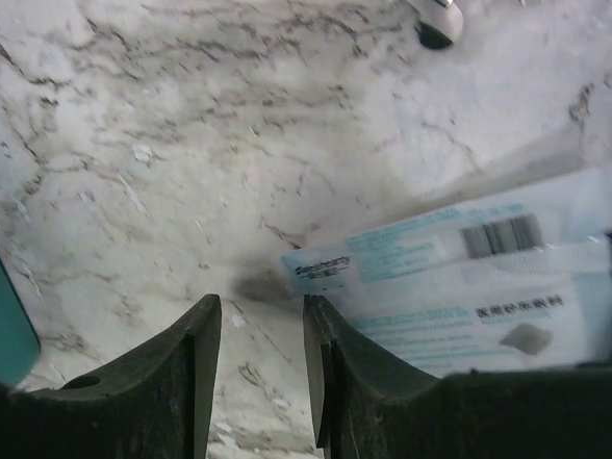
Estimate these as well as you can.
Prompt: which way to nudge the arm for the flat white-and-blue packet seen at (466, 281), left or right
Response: right

